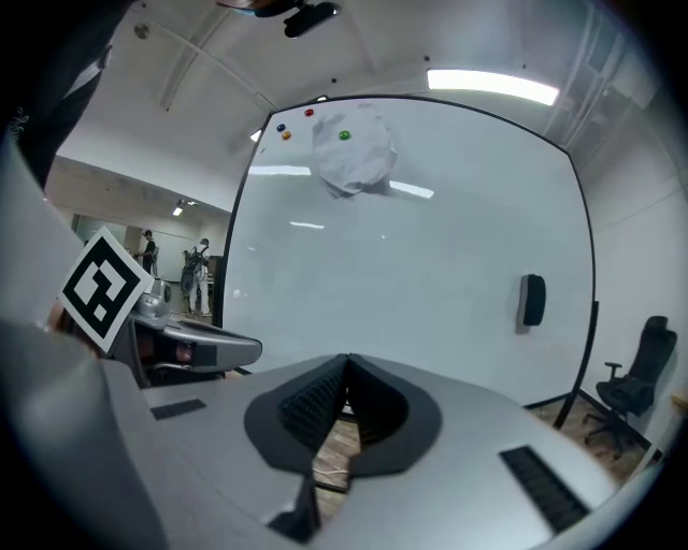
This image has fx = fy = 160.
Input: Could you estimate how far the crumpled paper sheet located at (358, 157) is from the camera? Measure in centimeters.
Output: 34.5 cm from the camera.
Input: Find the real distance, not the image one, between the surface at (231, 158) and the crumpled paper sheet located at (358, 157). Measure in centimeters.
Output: ~352.3 cm
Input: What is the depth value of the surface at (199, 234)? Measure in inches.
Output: Depth: 133.3 in.
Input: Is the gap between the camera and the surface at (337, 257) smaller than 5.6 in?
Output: nope
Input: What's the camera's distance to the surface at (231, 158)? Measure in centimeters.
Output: Its depth is about 229.5 cm.
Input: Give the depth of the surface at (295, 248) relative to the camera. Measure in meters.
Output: 0.373 m or so.
